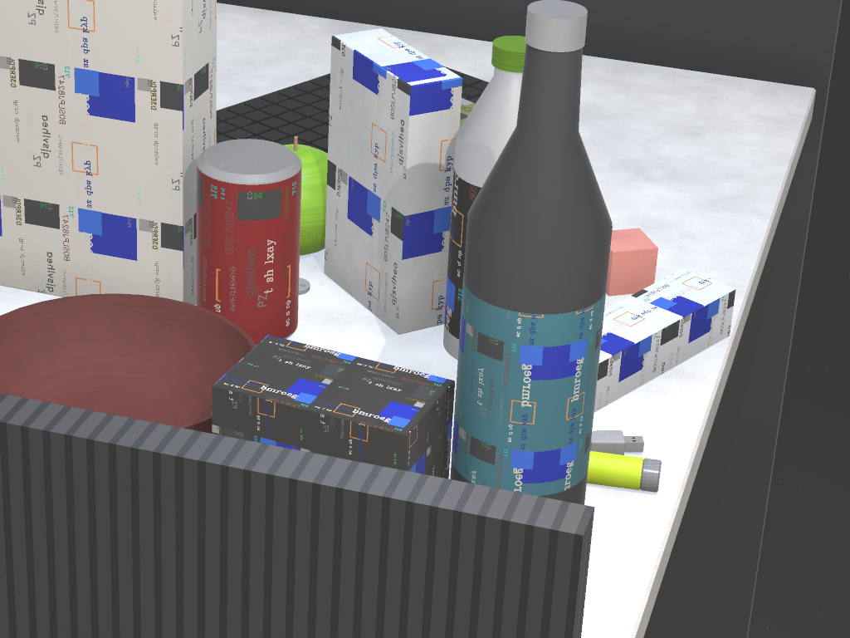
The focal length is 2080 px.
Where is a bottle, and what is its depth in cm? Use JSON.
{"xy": [534, 285], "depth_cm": 106.2}
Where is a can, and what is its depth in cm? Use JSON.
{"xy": [250, 235], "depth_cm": 129.6}
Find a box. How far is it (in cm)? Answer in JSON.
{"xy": [390, 177], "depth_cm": 133.1}
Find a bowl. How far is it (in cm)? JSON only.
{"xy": [120, 355], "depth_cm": 128.9}
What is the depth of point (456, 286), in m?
1.320
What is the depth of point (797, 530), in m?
2.418
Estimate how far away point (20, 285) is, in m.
1.394
